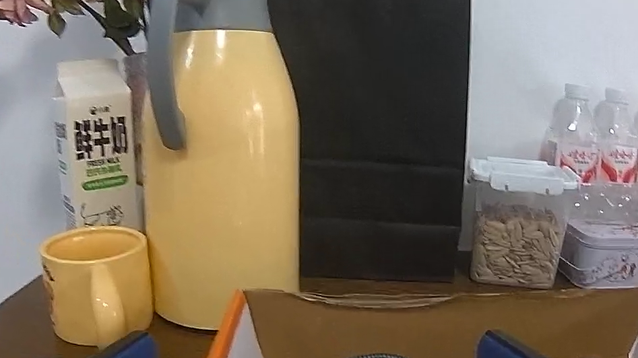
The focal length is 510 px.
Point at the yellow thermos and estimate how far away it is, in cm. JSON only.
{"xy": [223, 179], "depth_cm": 39.0}
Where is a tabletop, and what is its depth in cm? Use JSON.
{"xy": [4, 340], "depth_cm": 36.9}
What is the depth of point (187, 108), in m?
0.371
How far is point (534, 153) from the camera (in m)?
0.615
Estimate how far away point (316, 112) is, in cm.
52.3
